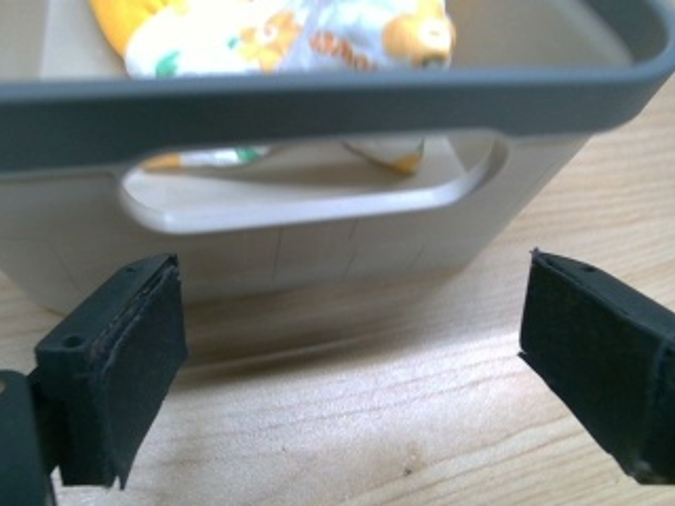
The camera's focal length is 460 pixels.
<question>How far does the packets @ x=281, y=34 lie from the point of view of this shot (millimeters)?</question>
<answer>175mm</answer>
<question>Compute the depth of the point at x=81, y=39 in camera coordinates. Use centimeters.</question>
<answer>21.8cm</answer>
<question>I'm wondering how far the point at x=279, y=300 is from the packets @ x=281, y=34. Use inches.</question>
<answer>4.0in</answer>
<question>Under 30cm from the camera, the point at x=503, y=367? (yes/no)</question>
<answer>yes</answer>
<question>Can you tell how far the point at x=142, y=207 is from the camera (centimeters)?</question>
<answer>9.8cm</answer>
